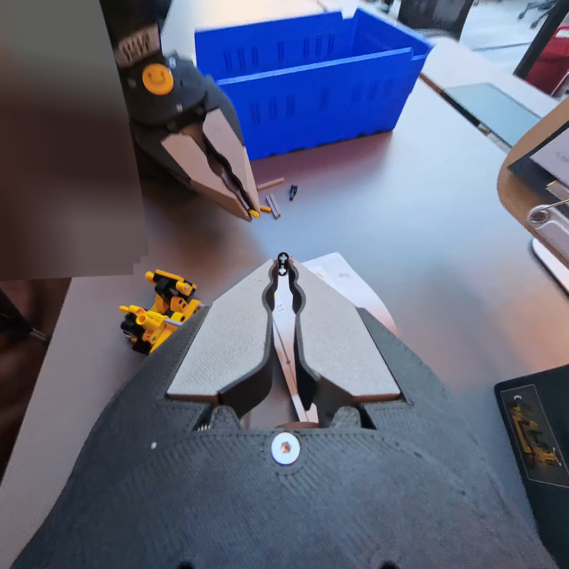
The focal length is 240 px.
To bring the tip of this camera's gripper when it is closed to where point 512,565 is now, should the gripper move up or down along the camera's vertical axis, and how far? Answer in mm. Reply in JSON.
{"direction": "down", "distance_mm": 57}

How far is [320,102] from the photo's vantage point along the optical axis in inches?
12.48

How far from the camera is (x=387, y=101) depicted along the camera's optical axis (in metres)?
0.342

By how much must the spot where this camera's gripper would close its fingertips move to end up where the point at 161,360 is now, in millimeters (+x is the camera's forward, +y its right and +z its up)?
(-79, -38, -37)

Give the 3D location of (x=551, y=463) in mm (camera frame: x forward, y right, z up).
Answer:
(140, 156, -105)

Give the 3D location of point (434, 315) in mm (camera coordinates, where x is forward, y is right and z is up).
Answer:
(222, 140, -29)

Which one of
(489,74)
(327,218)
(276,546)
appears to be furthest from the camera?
(489,74)

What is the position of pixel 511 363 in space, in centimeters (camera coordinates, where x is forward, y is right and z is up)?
(19.8, 18.8, -6.5)

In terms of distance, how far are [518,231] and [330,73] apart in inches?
11.30

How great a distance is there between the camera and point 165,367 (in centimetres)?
7.1

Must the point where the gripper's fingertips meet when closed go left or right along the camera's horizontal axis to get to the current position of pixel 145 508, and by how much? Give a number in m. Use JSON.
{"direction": "left", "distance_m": 0.024}

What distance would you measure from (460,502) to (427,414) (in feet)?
0.062

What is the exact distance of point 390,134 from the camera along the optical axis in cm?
38.6

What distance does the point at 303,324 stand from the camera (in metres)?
0.088

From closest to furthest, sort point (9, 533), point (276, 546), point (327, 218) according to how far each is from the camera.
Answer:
point (276, 546) < point (9, 533) < point (327, 218)

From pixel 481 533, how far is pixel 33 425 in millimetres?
282

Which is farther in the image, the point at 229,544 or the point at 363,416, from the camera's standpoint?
the point at 363,416

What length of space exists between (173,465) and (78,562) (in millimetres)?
16

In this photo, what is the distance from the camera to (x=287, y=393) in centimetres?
19.2

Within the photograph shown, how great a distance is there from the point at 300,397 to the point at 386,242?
0.191 meters

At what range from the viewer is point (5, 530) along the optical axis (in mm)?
156

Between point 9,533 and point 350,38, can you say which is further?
point 350,38

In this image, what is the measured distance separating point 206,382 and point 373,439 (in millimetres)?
44

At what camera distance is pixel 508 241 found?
0.866 ft

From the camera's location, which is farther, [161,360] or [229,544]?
[161,360]

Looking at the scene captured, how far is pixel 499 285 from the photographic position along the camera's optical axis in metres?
0.236

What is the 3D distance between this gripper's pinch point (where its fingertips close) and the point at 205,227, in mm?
181
